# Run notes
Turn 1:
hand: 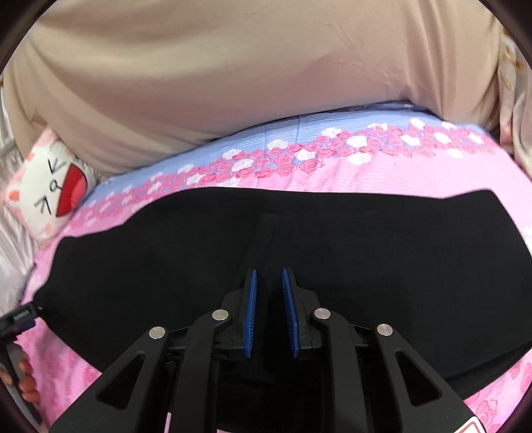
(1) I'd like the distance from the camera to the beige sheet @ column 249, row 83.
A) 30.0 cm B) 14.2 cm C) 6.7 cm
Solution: A
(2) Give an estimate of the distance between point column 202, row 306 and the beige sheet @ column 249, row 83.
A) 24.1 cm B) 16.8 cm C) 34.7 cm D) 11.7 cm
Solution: C
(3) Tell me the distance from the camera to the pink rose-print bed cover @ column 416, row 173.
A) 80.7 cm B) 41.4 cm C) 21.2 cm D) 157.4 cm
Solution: C
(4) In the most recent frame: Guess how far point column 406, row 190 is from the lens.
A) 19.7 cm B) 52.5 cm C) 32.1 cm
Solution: A
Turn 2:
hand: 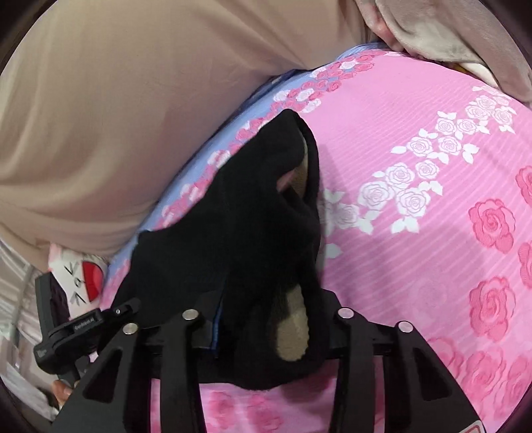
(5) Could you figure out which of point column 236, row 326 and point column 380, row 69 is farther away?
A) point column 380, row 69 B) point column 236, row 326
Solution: A
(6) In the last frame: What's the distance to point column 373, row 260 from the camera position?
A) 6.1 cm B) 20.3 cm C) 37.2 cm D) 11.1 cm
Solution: D
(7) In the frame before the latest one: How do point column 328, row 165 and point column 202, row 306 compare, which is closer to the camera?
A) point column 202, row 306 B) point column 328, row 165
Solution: A
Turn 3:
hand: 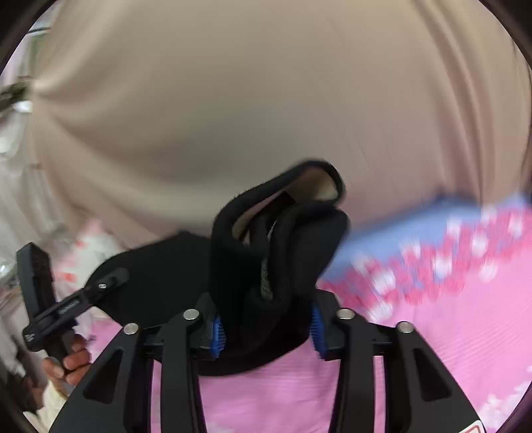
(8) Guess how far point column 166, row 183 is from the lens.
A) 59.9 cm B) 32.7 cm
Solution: B
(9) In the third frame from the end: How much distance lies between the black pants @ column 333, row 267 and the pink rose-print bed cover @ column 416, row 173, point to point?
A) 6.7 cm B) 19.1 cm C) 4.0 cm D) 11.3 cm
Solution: B
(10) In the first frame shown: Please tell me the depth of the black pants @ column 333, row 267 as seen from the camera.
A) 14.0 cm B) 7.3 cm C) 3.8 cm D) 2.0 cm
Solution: A
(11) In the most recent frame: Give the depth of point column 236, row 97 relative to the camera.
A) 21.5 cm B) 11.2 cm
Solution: A
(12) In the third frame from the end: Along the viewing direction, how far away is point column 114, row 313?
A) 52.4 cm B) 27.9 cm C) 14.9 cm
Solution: C
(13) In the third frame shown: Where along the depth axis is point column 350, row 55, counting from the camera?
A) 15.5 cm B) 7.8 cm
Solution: A
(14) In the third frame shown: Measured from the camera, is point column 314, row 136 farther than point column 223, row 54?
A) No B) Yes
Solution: B
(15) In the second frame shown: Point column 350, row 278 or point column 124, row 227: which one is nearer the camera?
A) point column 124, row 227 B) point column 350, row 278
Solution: B
